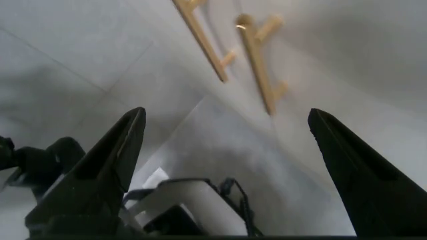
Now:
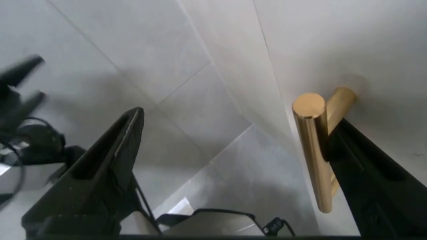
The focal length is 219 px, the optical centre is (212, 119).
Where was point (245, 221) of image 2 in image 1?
[202, 186]
